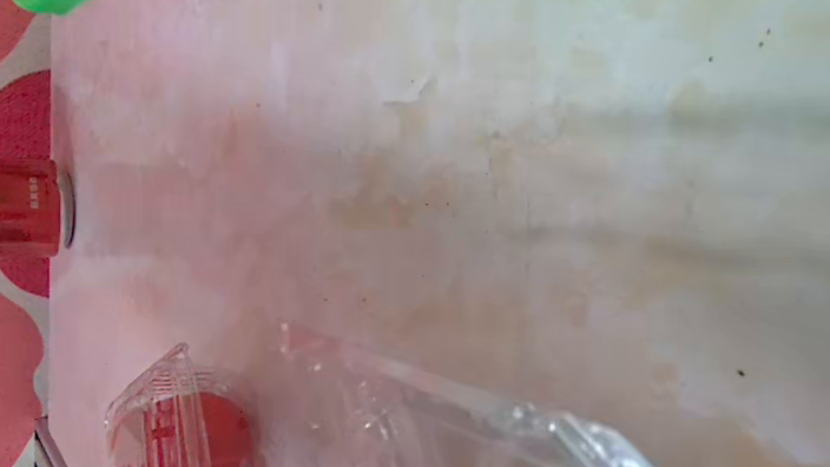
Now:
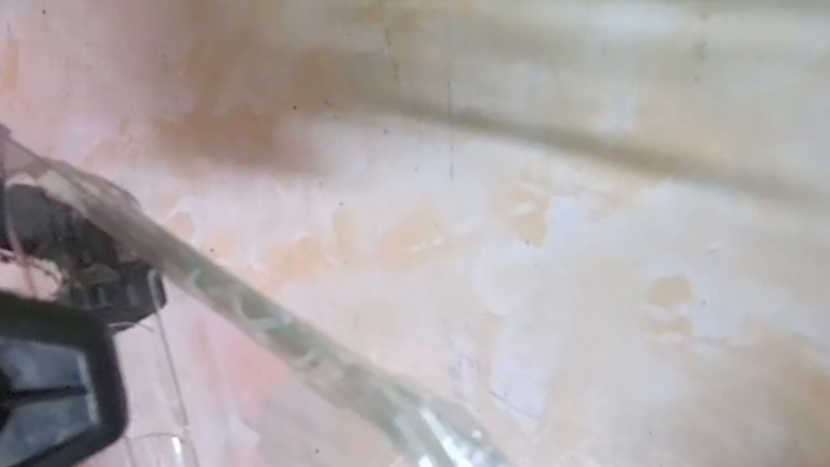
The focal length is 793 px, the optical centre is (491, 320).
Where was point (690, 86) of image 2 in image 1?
[681, 230]
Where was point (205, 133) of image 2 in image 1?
[364, 213]
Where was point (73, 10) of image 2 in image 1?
[279, 107]
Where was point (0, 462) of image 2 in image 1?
moved
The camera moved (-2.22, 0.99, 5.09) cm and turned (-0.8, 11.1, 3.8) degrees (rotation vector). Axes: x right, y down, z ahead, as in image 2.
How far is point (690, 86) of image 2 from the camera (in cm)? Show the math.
Same point in image 1: (681, 230)
Lens distortion: small, but non-square pixels can throw off triangulation
Depth by eye ≈ 11.0 cm
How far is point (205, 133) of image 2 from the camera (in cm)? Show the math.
Same point in image 1: (364, 213)
Lens distortion: small, but non-square pixels can throw off triangulation
Depth by eye ≈ 18.3 cm
